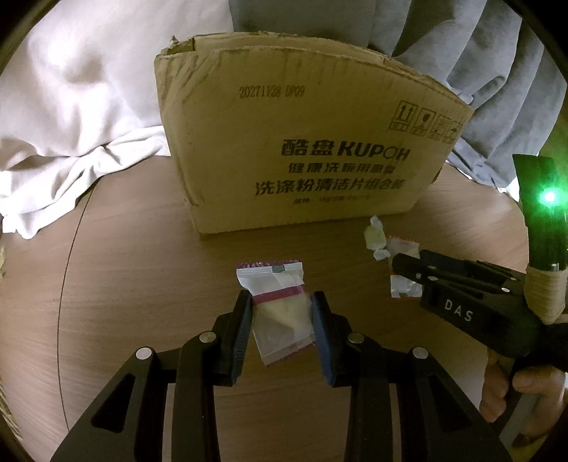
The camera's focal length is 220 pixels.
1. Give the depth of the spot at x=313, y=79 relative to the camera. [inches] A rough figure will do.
approximately 3 in
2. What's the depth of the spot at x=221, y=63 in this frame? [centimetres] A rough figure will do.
approximately 7 cm
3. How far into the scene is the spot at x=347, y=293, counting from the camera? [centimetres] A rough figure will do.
approximately 17 cm
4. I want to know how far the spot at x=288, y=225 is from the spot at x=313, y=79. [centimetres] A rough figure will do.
approximately 13 cm
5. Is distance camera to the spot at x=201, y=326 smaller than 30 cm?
yes
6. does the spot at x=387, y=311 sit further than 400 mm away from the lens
no
